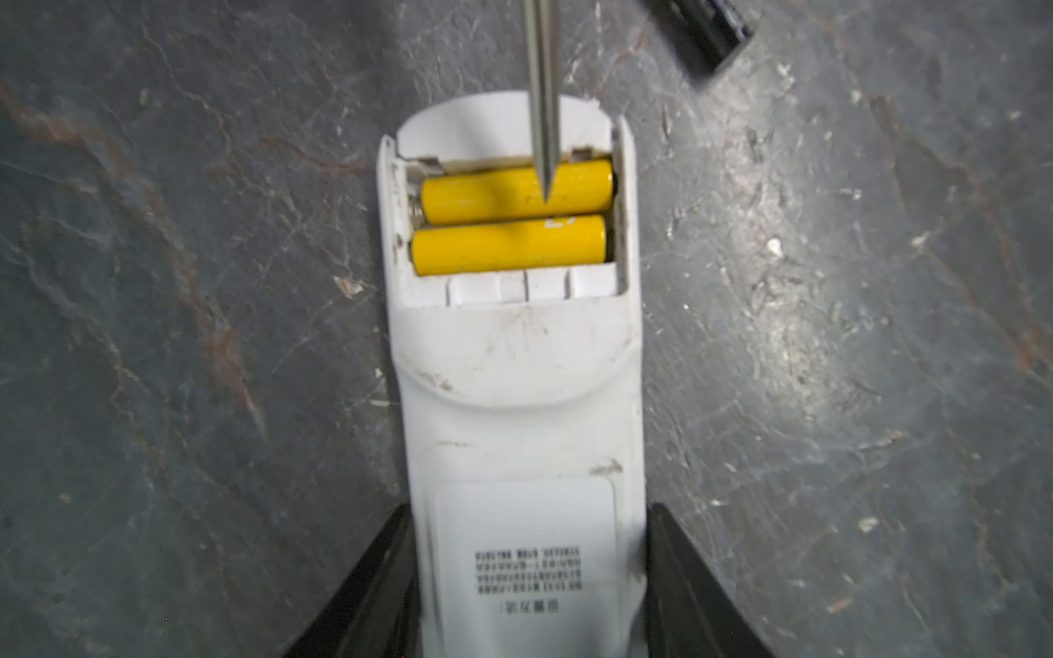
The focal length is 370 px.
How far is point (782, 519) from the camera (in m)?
0.097
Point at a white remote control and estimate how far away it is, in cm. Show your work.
Position in the image: (519, 399)
Edge pixels: (398, 382), (641, 371)
Size in pixels = √((641 - 398)² + (382 - 371)²) = 243 px
Real size ≈ 5.4 cm
Distance from the camera = focal length × real size / size in pixels = 370 × 5.4 / 243 = 8.2 cm
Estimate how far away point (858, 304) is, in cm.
9.3
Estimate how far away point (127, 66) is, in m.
0.101
